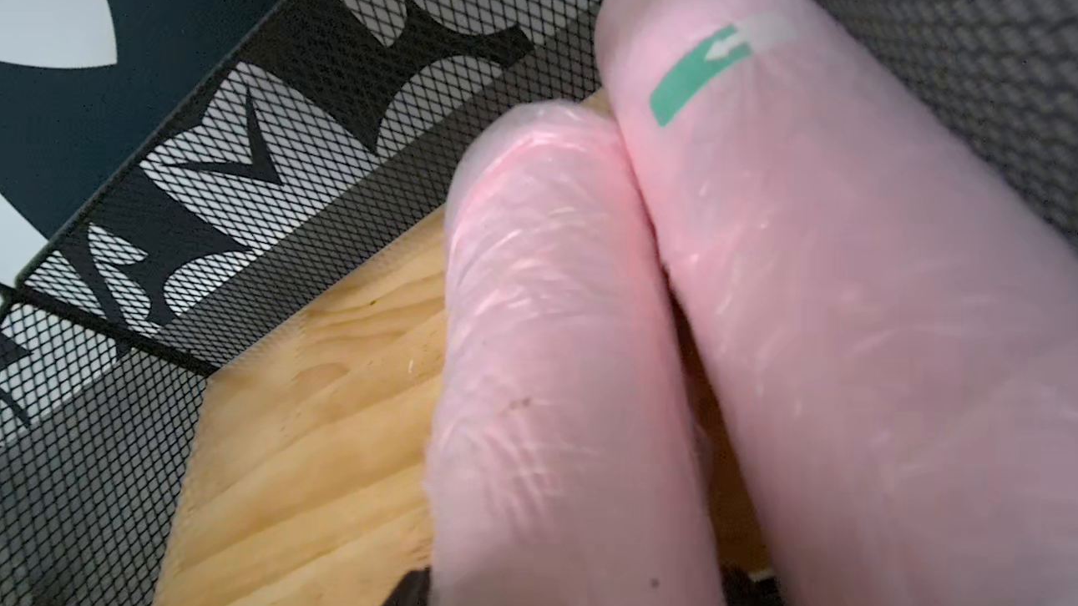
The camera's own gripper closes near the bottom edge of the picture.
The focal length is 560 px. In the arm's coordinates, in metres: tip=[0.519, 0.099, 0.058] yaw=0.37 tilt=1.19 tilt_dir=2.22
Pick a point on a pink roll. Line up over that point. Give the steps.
Pink roll: at (568, 378)
Where the gripper would land: (588, 595)
Offset right in the picture ≈ 0.014 m (as if seen from straight overhead; perspective puts the point's pixel left of the landing spot)
Offset up in the picture ≈ 0.022 m
Picture right, in the arm's axes = (cos(yaw), sin(yaw)) = (cos(0.37), sin(0.37)) = (0.932, 0.362)
Picture up, in the arm's axes = (-sin(yaw), cos(yaw)) = (-0.362, 0.932)
Move = offset right · picture right + offset up · picture up = 0.014 · (0.932, 0.362) + 0.022 · (-0.362, 0.932) = (0.005, 0.026) m
Target = tip + move = (0.519, 0.099) + (0.005, 0.026) = (0.524, 0.125) m
Distance to move = √(0.005² + 0.026²) = 0.026 m
Lined up to begin with (within 0.02 m)? 0.026 ≥ 0.02, so no
